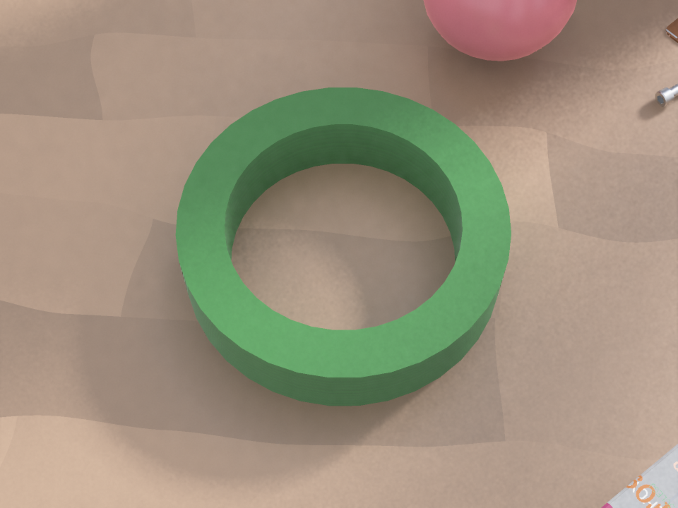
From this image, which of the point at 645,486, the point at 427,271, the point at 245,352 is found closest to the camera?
the point at 645,486

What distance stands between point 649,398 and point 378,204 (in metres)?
0.11

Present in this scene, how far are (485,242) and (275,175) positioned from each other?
80 millimetres

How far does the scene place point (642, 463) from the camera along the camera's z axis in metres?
0.33

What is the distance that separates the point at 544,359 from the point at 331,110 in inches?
4.29

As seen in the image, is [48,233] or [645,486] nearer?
[645,486]

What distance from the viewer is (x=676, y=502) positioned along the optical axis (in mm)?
281

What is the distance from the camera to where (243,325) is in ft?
1.05

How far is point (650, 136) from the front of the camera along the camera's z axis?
0.38 meters

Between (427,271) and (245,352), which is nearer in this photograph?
(245,352)

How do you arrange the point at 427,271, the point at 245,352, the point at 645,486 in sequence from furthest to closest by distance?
the point at 427,271, the point at 245,352, the point at 645,486

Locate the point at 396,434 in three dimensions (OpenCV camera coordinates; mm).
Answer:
(18, 56, 330)

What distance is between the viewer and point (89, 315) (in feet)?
1.15

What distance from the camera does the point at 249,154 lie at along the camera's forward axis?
351mm

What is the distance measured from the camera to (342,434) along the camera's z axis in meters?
0.33

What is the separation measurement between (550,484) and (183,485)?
11.2 centimetres

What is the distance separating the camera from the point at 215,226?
33.8 cm

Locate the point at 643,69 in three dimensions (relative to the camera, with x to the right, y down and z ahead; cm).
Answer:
(11.4, -6.9, 39.8)

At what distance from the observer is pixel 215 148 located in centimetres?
35.2

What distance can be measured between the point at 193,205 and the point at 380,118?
0.228 feet

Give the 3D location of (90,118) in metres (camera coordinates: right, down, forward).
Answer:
(-0.091, -0.050, 0.387)

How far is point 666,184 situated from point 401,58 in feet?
0.35
